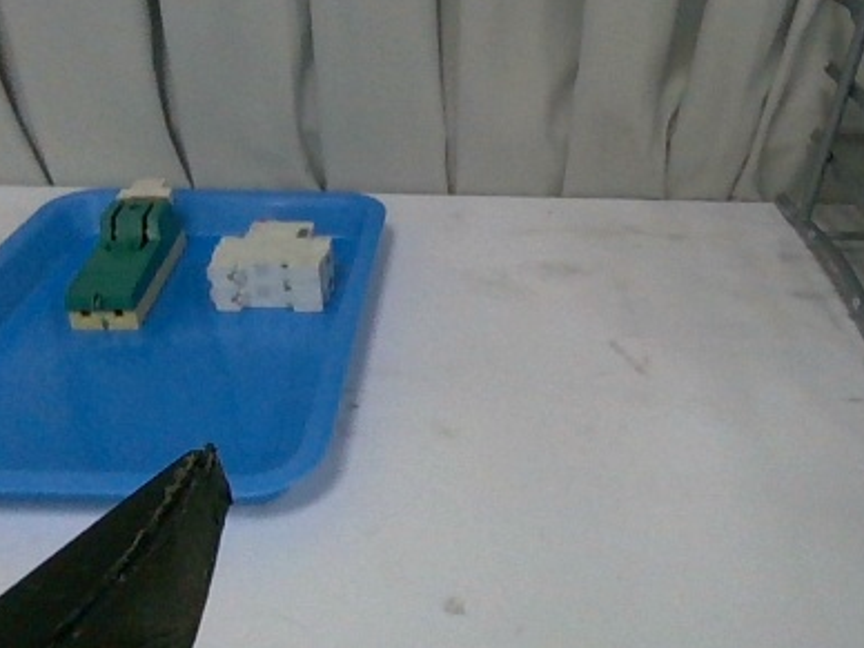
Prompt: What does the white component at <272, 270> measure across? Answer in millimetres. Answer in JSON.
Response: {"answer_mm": 82}

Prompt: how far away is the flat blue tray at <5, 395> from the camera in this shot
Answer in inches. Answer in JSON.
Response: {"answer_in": 20.6}

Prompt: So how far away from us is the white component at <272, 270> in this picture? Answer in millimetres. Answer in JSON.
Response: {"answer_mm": 582}

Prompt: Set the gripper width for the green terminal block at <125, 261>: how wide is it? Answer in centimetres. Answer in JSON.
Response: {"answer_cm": 5.4}

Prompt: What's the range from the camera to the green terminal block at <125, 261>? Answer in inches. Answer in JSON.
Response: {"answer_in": 23.6}

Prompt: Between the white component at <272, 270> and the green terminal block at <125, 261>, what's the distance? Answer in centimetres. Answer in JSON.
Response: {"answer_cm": 10.6}

